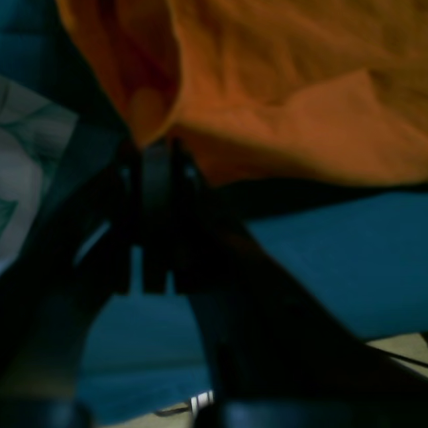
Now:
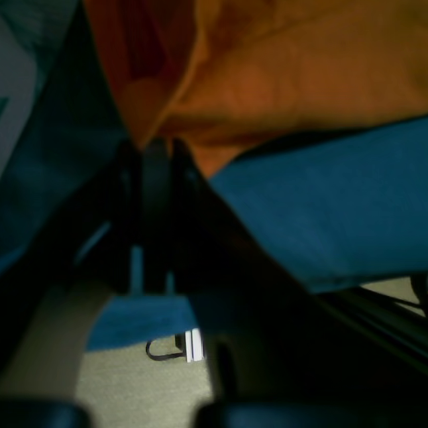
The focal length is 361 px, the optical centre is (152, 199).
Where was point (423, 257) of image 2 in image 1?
[401, 317]
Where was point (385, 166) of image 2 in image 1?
[354, 241]
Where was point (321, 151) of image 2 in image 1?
[294, 231]
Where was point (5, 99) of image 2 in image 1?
[15, 201]
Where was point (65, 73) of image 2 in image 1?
[67, 177]
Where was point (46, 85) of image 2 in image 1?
[50, 188]
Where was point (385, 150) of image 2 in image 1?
[353, 227]
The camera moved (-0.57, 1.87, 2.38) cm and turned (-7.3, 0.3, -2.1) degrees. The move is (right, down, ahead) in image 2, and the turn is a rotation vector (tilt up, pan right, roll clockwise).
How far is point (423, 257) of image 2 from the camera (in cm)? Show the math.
In image 1: (401, 317)
Lens distortion: small
Corrected for the turn = (401, 317) rotated by (7.3, -0.3, 2.1) degrees = (386, 276)
Parallax in x = 386 - 423 = -37 px
Pixels from centre = 386 - 152 = 234 px
Depth = (focal length · move right - pixels from centre · move ahead) / parallax = (361 · (-0.57) - 234 · 2.38) / (-37) = (-205.77 - 556.92) / (-37) = -762.69 / (-37) = 20.6 cm
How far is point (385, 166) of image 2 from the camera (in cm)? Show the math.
In image 1: (354, 241)
Lens distortion: small
Corrected for the turn = (354, 241) rotated by (7.3, -0.3, 2.1) degrees = (349, 202)
Parallax in x = 349 - 385 = -36 px
Pixels from centre = 349 - 152 = 197 px
Depth = (focal length · move right - pixels from centre · move ahead) / parallax = (361 · (-0.57) - 197 · 2.38) / (-36) = (-205.77 - 468.86) / (-36) = -674.63 / (-36) = 18.7 cm
